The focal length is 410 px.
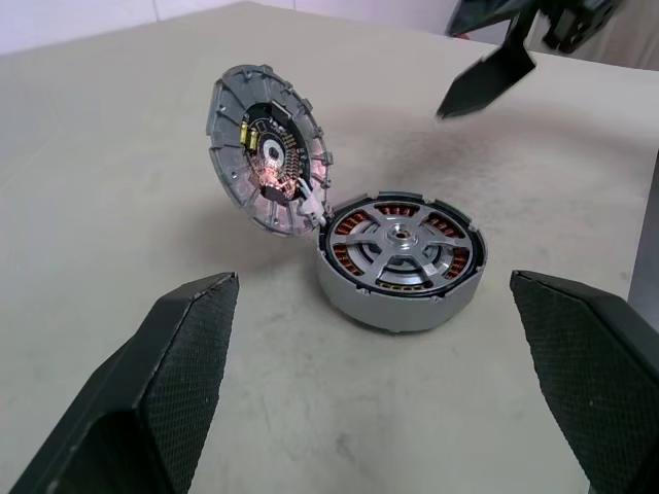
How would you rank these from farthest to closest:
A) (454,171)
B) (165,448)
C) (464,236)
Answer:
(454,171)
(464,236)
(165,448)

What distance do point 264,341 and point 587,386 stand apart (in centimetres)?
12.9

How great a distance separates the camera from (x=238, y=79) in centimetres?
16.9

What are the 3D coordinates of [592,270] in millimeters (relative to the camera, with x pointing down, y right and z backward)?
(11, 138, -212)

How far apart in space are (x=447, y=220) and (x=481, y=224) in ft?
0.15

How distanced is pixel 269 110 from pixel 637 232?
224 millimetres

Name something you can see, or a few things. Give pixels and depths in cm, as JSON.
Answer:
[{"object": "silvery rotor", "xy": [403, 243], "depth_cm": 19.3}]

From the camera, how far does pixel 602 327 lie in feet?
0.22

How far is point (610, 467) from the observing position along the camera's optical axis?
0.07m

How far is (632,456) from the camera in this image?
0.06 metres

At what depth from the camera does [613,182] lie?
0.928 feet

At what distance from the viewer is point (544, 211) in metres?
0.26

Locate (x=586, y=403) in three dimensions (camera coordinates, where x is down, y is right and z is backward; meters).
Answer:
(0.028, 0.046, -0.072)

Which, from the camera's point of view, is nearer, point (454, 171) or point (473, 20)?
point (473, 20)

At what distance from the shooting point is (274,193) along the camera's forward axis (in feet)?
0.60

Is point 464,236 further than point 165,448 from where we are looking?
Yes

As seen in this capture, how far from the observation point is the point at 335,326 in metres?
0.18
